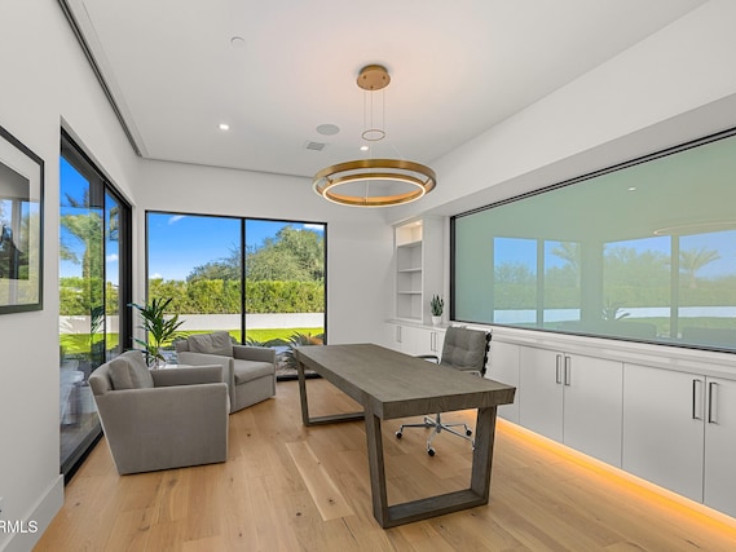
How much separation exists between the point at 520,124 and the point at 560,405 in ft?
8.24

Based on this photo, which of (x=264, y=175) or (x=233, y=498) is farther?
(x=264, y=175)

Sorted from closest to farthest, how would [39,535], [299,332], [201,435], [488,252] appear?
1. [39,535]
2. [201,435]
3. [488,252]
4. [299,332]

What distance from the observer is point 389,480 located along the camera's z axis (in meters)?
2.88

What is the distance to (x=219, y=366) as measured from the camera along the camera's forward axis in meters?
3.70

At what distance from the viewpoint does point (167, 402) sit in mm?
2917

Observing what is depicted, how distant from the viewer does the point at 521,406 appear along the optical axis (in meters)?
3.89

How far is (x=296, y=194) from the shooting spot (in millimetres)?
5924

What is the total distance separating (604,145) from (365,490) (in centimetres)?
299

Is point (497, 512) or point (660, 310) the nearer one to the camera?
point (497, 512)

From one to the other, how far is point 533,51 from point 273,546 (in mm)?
3481

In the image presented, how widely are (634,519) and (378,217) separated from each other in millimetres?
4865

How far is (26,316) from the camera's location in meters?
1.99

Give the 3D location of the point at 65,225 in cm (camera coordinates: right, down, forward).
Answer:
(-215, -36, 281)

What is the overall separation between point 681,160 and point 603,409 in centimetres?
192

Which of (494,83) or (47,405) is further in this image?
(494,83)

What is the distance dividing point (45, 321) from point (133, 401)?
89cm

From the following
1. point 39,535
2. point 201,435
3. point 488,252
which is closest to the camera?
point 39,535

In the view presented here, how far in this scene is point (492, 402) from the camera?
2.41 meters

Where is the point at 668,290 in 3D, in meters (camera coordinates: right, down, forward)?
(2.25, 0.11, 3.09)

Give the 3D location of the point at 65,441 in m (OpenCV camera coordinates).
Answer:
(-2.18, 1.19, 2.86)

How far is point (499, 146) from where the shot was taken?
403cm

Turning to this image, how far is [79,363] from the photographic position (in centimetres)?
311
